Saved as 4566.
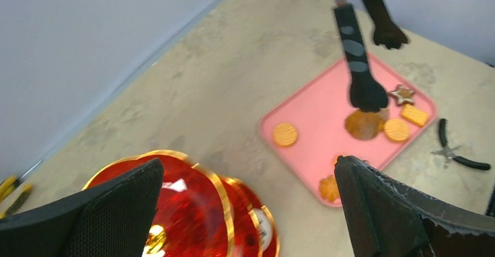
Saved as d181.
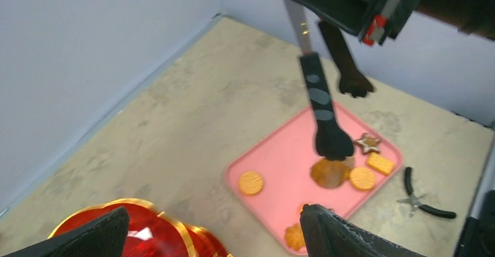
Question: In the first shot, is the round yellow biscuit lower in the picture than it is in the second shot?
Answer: no

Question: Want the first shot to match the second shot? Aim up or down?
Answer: up

